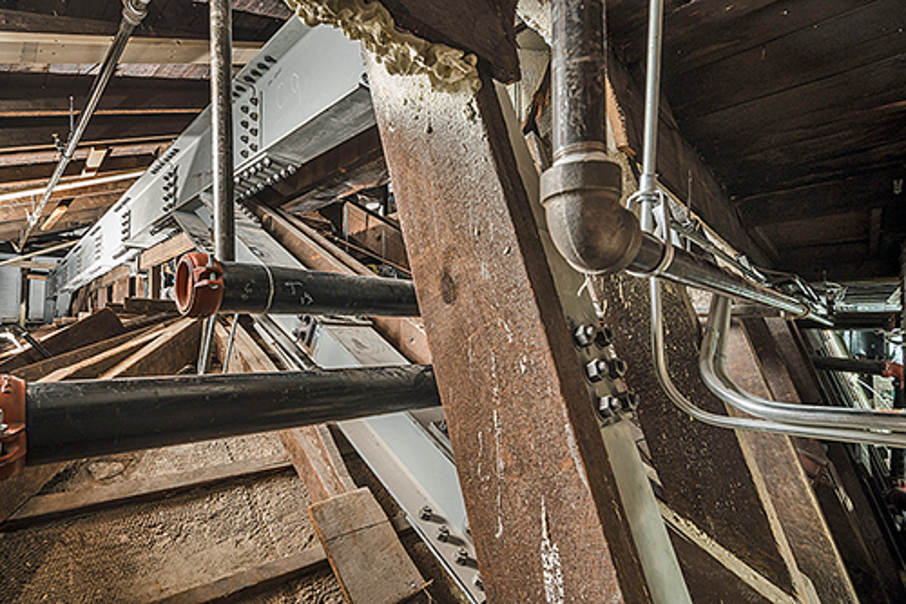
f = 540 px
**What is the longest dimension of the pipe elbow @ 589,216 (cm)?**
Looks like 15.5 cm.

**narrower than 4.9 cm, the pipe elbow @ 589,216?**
no

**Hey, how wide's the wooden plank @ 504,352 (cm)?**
Just about 21.5 cm.

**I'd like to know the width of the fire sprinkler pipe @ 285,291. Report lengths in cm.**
About 8.0 cm across.

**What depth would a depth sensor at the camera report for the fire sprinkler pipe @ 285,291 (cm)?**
It's 96.5 cm away.

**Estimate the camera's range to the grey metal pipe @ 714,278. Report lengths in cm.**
98.1 cm.

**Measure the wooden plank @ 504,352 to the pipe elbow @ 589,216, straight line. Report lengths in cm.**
I get 25.9 cm.

